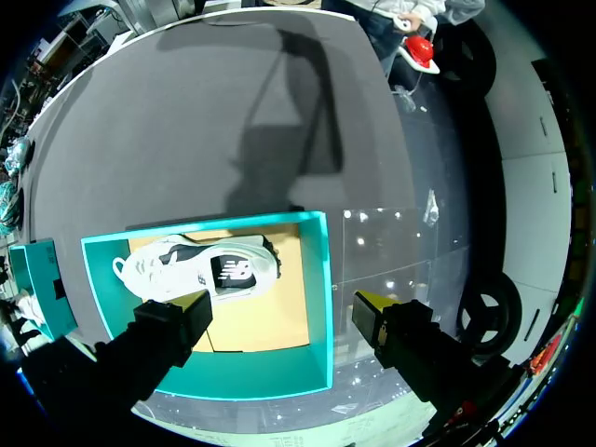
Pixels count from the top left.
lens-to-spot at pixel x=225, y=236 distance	34 cm.
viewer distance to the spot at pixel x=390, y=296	40 cm.
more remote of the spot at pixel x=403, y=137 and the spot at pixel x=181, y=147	The spot at pixel x=403, y=137.
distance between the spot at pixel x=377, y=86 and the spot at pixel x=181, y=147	48 cm.
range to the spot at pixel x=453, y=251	130 cm.
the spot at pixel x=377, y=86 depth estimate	37 cm.
